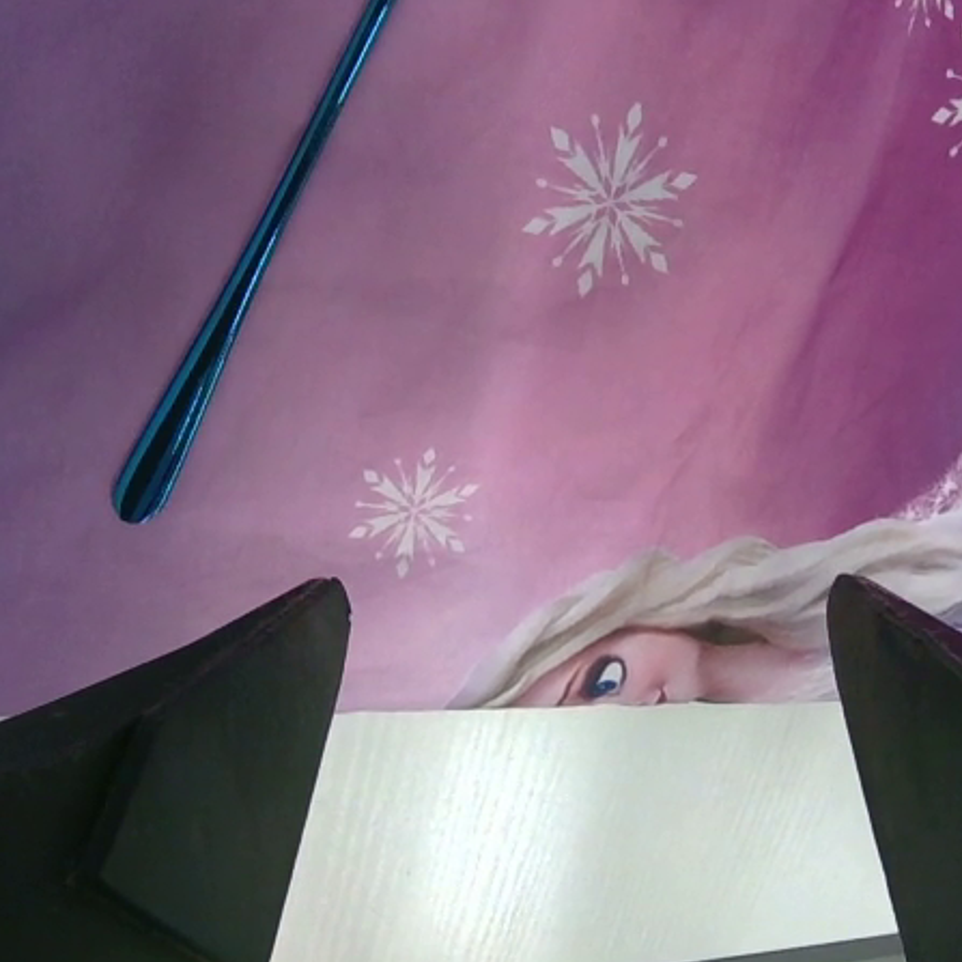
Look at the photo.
Robot, how far are your fingertips from the glossy blue utensil handle? Reply in plain English. Write "N/A" for anything that's not in the picture.
Answer:
The separation between the fingertips and the glossy blue utensil handle measures 10.8 centimeters.
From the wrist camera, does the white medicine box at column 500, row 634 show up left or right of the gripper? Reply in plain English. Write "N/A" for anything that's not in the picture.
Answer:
N/A
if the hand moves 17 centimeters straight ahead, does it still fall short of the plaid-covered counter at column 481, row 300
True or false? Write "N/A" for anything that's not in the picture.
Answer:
N/A
